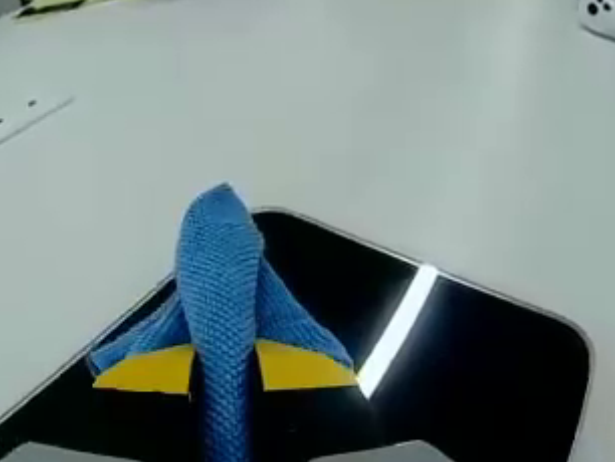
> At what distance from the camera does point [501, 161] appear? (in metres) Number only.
0.219
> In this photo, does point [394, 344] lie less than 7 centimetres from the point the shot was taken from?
no
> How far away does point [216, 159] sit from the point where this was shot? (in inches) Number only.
8.8
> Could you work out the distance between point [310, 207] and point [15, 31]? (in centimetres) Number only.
62.6
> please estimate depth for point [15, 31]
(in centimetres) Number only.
50.1
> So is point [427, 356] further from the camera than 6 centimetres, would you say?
yes
